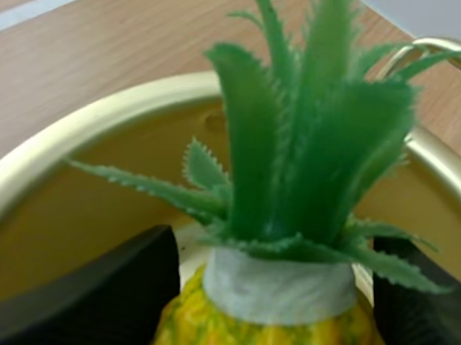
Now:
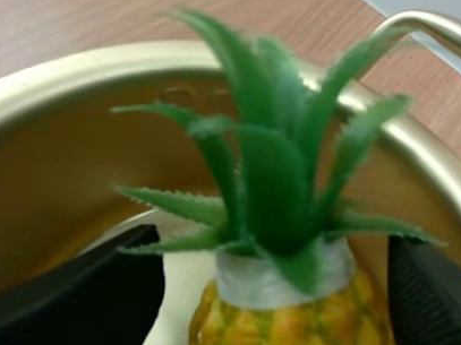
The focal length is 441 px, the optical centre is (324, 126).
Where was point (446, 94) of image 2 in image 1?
[460, 102]
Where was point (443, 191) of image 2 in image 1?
[459, 200]
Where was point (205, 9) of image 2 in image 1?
[232, 29]
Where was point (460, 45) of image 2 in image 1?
out of view
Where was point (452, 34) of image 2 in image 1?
out of view
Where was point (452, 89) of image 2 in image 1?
out of view
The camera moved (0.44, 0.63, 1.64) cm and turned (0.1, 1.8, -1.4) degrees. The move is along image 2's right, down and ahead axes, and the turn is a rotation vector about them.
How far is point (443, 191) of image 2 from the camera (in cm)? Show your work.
Match in image 1: (459, 200)
Lens distortion: small
With the camera's turn undone = (459, 200) rotated by (-0.1, -1.8, 1.4) degrees = (442, 203)
Disparity in y = 203 − 191 = 12 px
Pixels from centre = 203 − 126 = 77 px
Depth = (focal length × move down − pixels from centre × move ahead) / disparity = (441 × 0.63 − 77 × 1.64) / 12 = (277.83 − 126.28) / 12 = 151.55 / 12 = 12.6 cm
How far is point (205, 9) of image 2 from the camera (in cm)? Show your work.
Match in image 1: (232, 29)
Lens distortion: small
With the camera's turn undone = (232, 29) rotated by (-0.1, -1.8, 1.4) degrees = (220, 27)
Disparity in y = 27 − 9 = 18 px
Pixels from centre = 27 − 126 = -99 px
Depth = (focal length × move down − pixels from centre × move ahead) / disparity = (441 × 0.63 − (-99) × 1.64) / 18 = (277.83 − (-162.36)) / 18 = 440.19 / 18 = 24.5 cm
